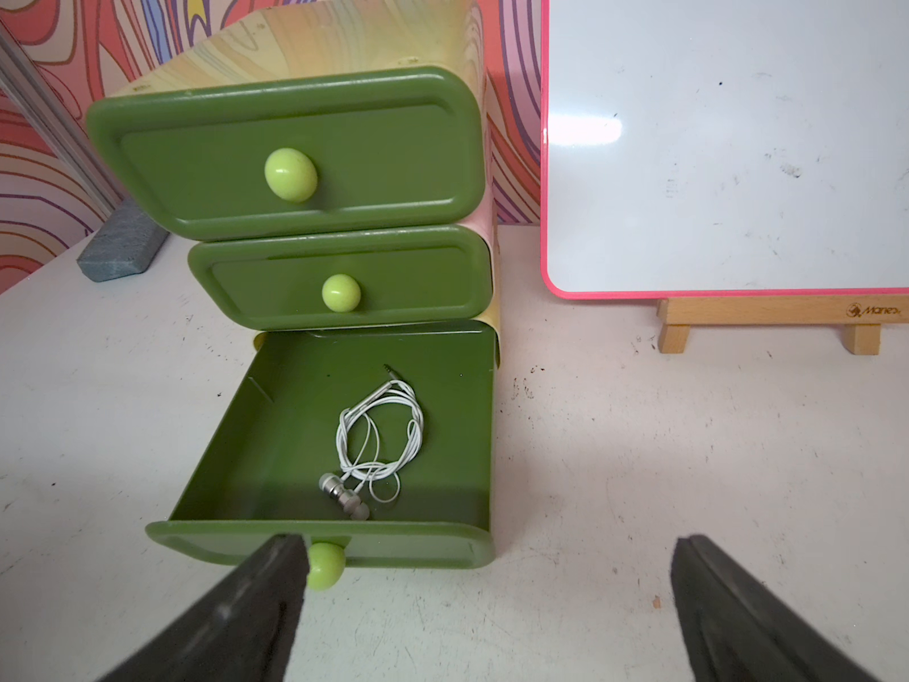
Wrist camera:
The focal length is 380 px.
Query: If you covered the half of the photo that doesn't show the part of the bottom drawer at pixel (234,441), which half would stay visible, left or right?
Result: Left.
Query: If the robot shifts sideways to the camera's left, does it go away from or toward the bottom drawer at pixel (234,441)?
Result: Toward.
